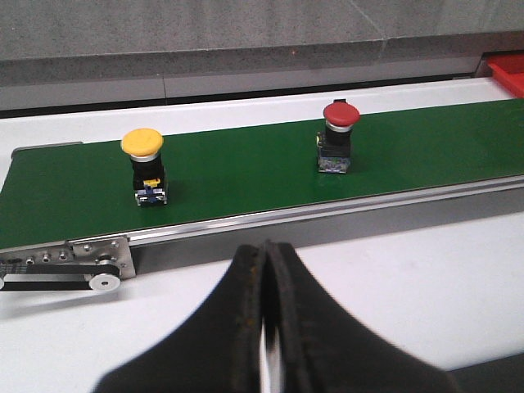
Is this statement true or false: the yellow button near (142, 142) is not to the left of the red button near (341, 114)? false
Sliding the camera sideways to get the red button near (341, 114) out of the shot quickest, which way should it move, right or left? left
